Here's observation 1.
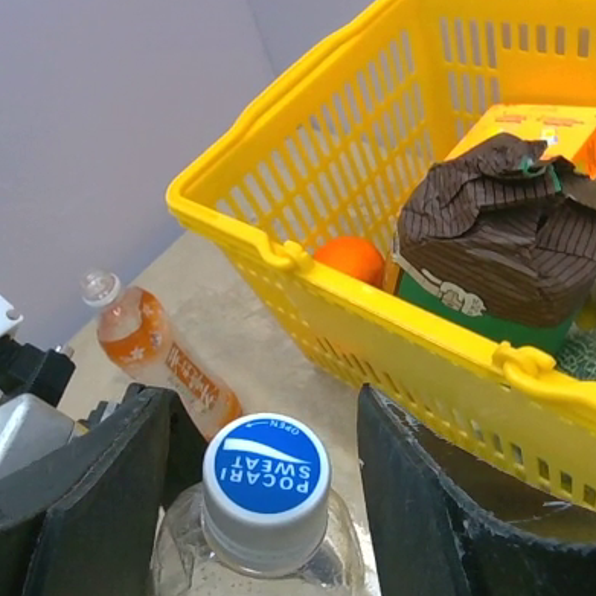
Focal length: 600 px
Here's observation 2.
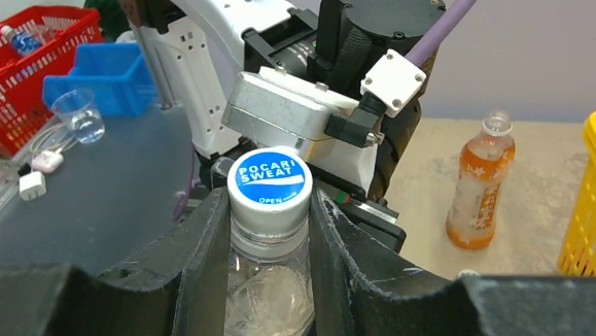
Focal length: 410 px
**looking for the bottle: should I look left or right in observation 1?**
Left.

